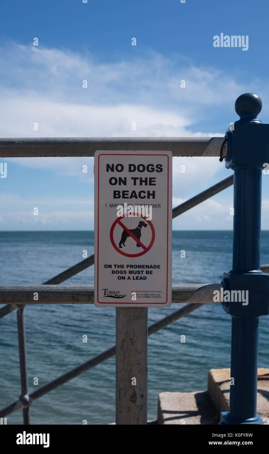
the concrete block near (186, 408) depth value	2.82 m
the vertical railing bar near (23, 363) or the sign near (132, 229) in front	the sign
depth to pixel (24, 144)	1.59 m
the sign near (132, 229) / the concrete block near (186, 408) distance	1.61 m
distance from camera to pixel (99, 238)	1.56 m
camera range to pixel (247, 328)	1.53 m
estimated depth of pixel (132, 207)	1.55 m
distance from the vertical railing bar near (23, 363) to pixel (247, 328)	1.13 m
